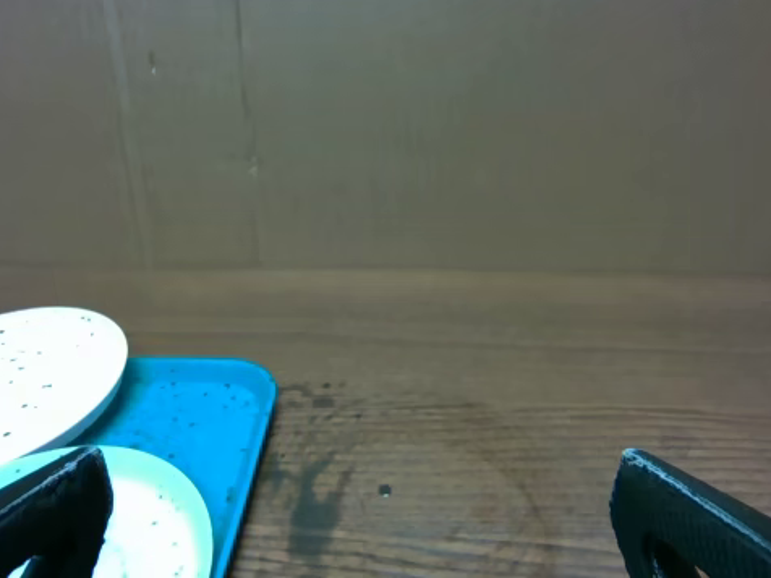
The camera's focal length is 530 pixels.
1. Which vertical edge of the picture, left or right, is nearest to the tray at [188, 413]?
left
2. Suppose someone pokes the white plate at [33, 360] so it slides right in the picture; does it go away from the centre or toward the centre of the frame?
toward the centre
